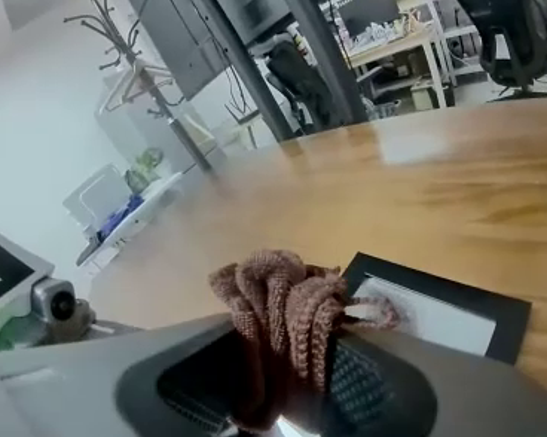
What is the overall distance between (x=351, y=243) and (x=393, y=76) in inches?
129.78

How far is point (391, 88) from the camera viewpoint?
90.76 inches

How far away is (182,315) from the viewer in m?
0.237

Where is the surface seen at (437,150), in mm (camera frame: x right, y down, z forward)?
(186, -75, 213)

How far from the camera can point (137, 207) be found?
38.03 inches

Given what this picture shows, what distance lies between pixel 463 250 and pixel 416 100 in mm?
2379

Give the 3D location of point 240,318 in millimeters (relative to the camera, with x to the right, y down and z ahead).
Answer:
(-14, 42, 89)

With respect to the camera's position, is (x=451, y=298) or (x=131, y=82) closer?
(x=451, y=298)

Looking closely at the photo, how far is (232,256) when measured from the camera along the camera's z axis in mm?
276

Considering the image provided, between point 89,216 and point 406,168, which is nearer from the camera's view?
point 406,168

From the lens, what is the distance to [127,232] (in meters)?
0.896

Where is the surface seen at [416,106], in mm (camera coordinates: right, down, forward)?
(1419, -1099, 1834)

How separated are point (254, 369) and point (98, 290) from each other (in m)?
0.589

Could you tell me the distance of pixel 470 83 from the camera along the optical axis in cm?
168.9

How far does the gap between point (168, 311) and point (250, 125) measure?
5.918 ft

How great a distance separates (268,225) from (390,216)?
0.149 metres

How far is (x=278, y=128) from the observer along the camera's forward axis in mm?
541

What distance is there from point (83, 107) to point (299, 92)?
1788 mm

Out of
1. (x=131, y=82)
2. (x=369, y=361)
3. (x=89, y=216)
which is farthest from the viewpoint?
(x=89, y=216)

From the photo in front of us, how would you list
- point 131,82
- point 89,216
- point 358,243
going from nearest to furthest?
point 358,243, point 131,82, point 89,216

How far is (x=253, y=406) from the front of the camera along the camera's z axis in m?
0.086

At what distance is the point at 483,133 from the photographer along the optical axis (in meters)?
0.187
